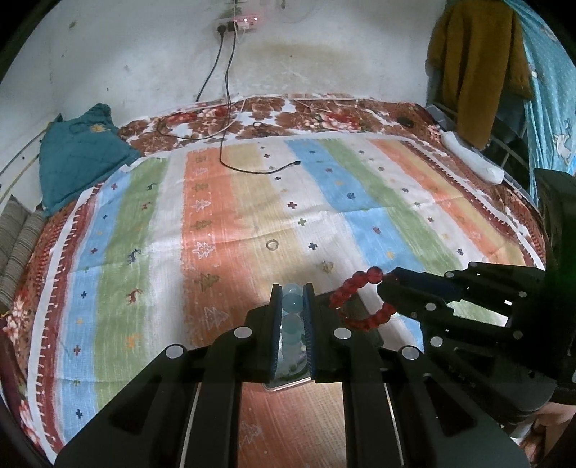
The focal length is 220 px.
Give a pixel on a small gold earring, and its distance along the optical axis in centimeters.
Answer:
(328, 266), 36.4 centimeters

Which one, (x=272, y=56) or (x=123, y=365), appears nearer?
(x=123, y=365)

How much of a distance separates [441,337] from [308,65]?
1.116 meters

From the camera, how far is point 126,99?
2.114 ft

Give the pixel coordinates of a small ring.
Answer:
(273, 245)

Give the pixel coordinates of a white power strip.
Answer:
(246, 23)

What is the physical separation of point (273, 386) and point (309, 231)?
0.938ft

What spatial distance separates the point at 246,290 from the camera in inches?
12.68

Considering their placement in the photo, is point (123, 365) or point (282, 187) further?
point (282, 187)

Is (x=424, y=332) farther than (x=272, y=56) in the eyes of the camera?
No

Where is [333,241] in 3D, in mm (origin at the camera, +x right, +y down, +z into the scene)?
(76, 8, 400)

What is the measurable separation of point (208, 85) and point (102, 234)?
77.4 cm

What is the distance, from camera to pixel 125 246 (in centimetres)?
35.0

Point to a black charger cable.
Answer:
(259, 172)

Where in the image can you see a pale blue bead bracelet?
[292,306]

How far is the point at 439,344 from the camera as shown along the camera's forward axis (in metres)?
0.084

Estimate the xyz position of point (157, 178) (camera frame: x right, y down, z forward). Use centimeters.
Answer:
(-36.4, -15.9, 50.5)

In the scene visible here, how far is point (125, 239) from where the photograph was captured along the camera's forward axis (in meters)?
0.362

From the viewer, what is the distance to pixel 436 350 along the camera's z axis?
8.2 centimetres

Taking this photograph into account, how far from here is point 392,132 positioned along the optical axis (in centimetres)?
86.3

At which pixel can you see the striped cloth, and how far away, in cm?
(252, 202), 46.4 cm

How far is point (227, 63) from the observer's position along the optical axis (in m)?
0.706

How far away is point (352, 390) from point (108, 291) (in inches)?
16.37
